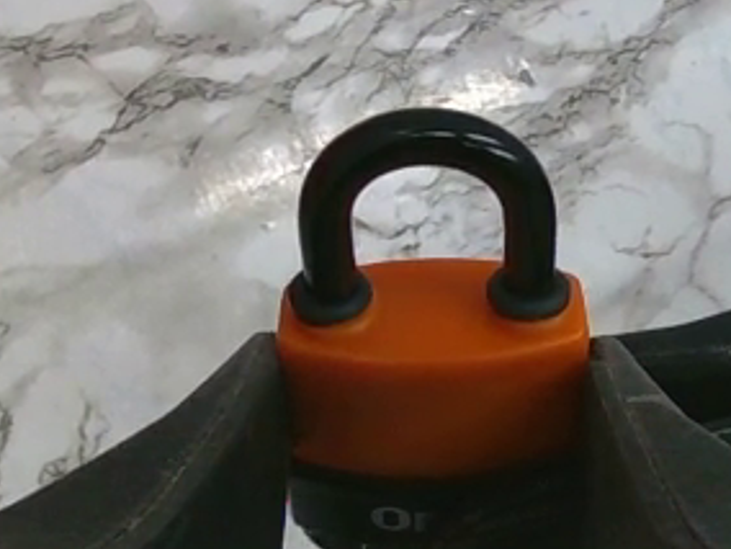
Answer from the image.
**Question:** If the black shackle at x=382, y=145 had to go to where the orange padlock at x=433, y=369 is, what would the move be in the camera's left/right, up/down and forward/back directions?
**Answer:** 5mm right, 28mm down and 12mm forward

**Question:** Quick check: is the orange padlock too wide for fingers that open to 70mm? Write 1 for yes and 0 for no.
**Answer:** 0

